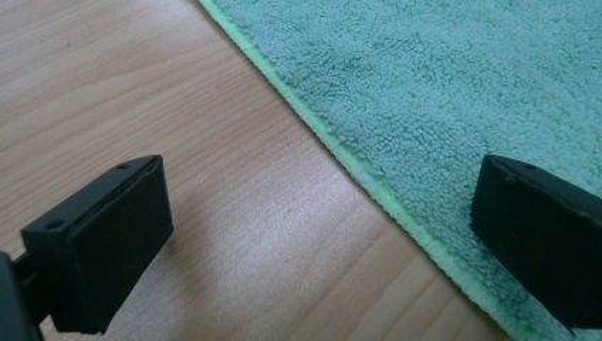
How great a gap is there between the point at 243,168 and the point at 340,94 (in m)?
0.047

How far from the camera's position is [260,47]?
0.130 metres

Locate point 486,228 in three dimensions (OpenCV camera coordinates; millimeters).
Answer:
(49, 15, 81)

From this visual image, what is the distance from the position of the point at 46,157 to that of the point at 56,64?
4.5cm

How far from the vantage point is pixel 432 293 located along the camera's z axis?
0.090 meters

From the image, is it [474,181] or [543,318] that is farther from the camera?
[474,181]

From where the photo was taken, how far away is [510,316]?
8.6 centimetres

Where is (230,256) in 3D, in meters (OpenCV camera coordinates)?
(-0.022, 0.027, 0.096)

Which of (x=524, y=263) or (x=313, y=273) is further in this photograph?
(x=313, y=273)

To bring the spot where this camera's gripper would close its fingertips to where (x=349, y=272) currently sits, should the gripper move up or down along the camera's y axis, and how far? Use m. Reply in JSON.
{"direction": "down", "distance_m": 0.029}

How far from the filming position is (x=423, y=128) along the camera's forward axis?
112 mm

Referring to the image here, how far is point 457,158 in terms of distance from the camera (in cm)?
10.7

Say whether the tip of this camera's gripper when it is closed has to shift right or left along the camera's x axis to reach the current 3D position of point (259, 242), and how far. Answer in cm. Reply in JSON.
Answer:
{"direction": "left", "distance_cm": 2.3}

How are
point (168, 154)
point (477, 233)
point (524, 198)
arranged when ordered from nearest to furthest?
point (524, 198) < point (477, 233) < point (168, 154)

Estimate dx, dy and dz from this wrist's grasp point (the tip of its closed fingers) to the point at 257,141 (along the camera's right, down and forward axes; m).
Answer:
(-0.026, -0.013, 0.001)

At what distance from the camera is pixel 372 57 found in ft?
0.415

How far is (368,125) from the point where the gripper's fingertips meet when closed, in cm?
2.4

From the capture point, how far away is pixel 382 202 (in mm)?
101

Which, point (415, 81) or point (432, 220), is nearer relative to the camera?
point (432, 220)

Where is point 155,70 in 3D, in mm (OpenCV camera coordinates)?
(-60, -42, 127)

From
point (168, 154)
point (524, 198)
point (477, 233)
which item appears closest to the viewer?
point (524, 198)

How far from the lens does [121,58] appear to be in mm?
130

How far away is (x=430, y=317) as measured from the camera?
0.088 metres

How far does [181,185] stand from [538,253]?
102 mm

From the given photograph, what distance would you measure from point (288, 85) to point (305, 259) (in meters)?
0.067

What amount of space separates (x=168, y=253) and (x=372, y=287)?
0.210 ft
